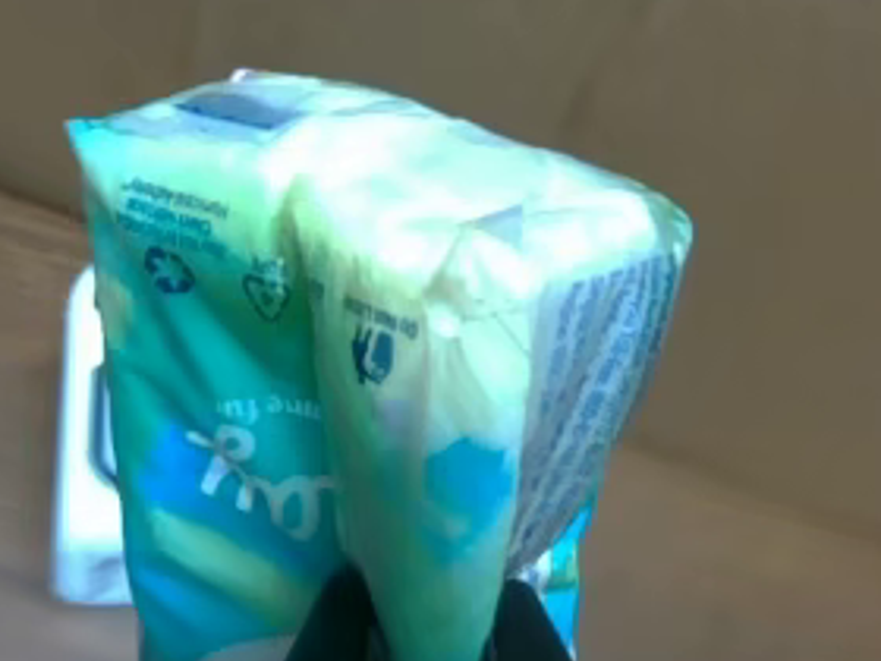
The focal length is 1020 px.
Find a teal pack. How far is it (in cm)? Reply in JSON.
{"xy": [385, 281], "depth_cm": 7.5}
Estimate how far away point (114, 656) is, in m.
0.390
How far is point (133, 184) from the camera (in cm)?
8.8
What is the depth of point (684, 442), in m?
0.508
